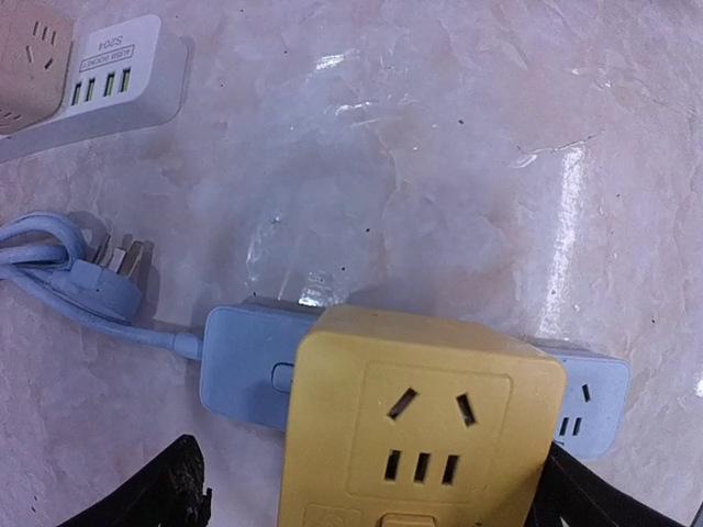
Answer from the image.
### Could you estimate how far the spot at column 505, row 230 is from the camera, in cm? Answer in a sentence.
The depth of the spot at column 505, row 230 is 15.9 centimeters.

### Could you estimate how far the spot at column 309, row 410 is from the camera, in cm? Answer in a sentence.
Looking through the camera, the spot at column 309, row 410 is about 7.3 centimeters away.

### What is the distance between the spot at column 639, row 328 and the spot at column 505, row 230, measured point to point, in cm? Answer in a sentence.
The distance of the spot at column 639, row 328 from the spot at column 505, row 230 is about 8.9 centimeters.

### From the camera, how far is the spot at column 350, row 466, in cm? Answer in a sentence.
The range from the camera to the spot at column 350, row 466 is 7.3 centimeters.

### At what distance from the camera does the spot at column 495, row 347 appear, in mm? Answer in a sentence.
In this image, the depth of the spot at column 495, row 347 is roughly 83 millimeters.

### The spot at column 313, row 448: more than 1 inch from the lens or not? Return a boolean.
true

